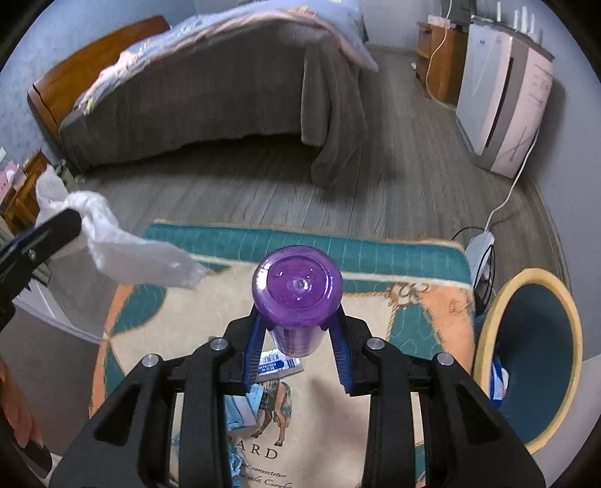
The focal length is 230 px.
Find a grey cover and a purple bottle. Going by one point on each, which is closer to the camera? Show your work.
Grey cover: at (274, 77), depth ≈ 46.7 cm
Purple bottle: at (297, 283), depth ≈ 7.8 cm
Compare the depths: 7.8 < 46.7
Closer to the camera: purple bottle
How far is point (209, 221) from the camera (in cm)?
66.9
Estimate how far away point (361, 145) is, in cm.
77.7
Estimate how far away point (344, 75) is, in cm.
47.7
